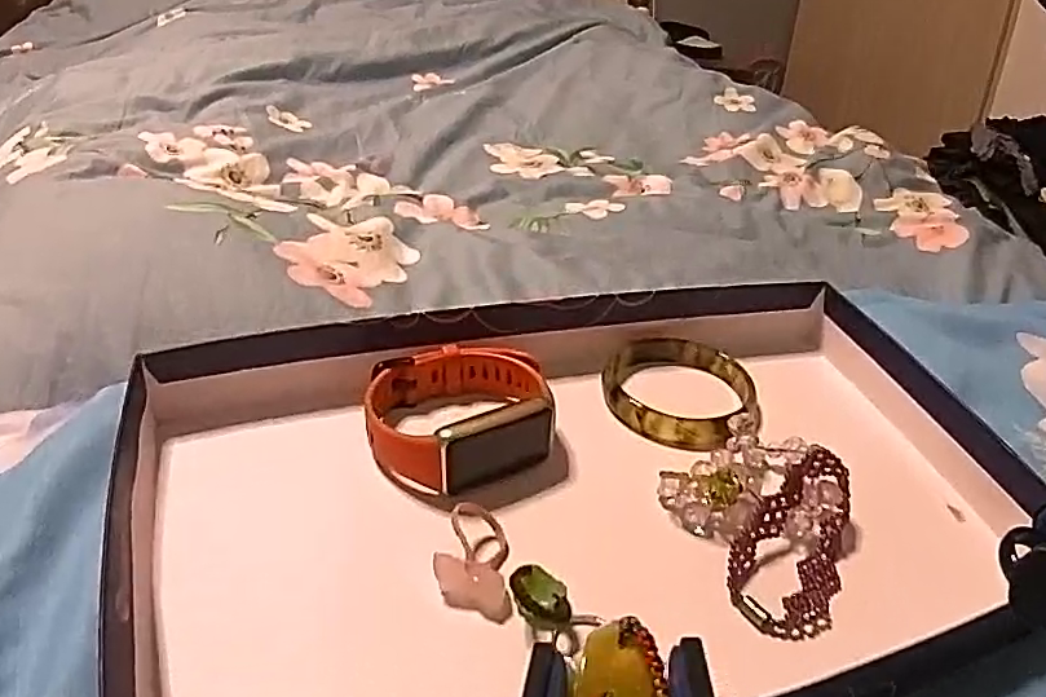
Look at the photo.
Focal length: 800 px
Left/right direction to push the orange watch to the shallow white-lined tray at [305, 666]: left.
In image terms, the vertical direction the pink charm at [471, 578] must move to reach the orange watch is up.
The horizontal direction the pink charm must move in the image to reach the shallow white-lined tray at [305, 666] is left.
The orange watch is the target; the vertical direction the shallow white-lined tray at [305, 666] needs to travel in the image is up.
